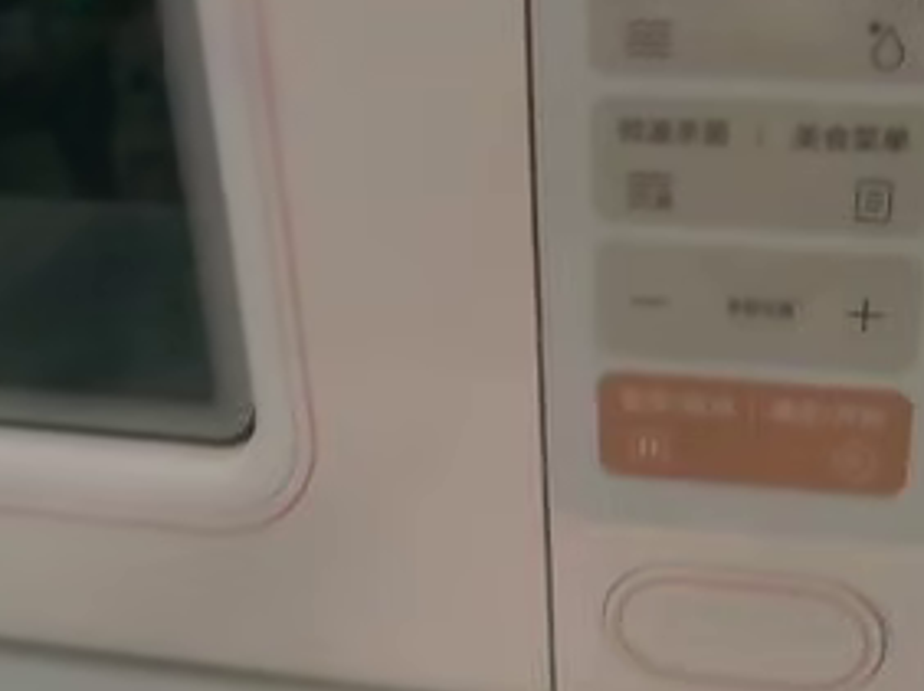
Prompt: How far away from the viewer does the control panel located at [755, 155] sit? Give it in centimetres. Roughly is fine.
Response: 22

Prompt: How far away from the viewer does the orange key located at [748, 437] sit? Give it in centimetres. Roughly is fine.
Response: 25

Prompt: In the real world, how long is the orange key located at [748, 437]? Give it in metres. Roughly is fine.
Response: 0.06

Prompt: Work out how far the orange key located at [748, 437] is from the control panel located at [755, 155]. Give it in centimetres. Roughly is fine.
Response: 6

